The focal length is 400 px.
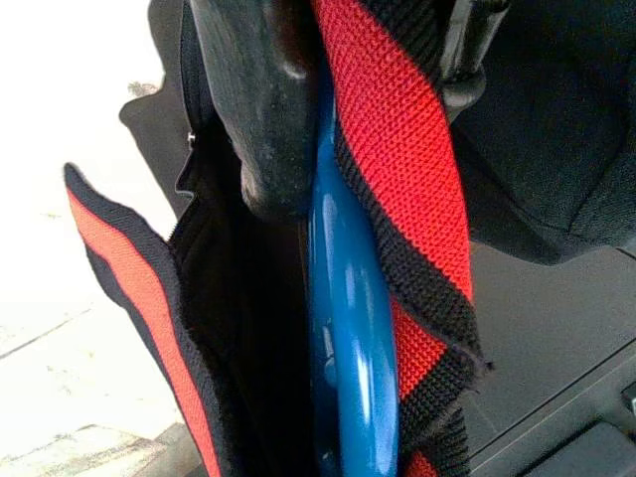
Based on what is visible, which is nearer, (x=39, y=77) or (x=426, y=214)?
(x=426, y=214)

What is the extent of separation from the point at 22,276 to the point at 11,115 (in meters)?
0.34

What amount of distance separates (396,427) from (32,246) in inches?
36.99

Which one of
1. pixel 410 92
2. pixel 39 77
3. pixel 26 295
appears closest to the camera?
pixel 410 92

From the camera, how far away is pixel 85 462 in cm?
113.6

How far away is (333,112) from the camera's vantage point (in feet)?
0.19

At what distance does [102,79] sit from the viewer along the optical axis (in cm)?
67.8

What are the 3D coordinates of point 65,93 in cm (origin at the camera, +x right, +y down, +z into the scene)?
(-43.6, -26.1, 67.2)

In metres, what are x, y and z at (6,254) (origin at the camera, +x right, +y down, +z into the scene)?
(-0.627, 0.019, 0.784)

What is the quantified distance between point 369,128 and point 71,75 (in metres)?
0.79

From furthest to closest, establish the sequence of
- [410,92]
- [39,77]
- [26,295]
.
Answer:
[26,295] > [39,77] > [410,92]

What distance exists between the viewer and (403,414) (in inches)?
2.43

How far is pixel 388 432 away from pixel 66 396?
1.20 m

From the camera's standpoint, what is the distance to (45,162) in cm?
71.9

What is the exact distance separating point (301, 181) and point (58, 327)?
1044 millimetres

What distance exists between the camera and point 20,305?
0.85m

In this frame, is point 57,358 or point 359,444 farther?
point 57,358

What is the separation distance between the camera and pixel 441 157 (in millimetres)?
55

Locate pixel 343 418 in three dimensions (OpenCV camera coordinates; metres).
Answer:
(0.004, 0.028, 0.062)

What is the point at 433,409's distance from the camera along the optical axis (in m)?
0.06

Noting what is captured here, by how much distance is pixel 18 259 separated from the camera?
2.608 ft

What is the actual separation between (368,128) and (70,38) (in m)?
0.78

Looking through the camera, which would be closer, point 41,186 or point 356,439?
point 356,439
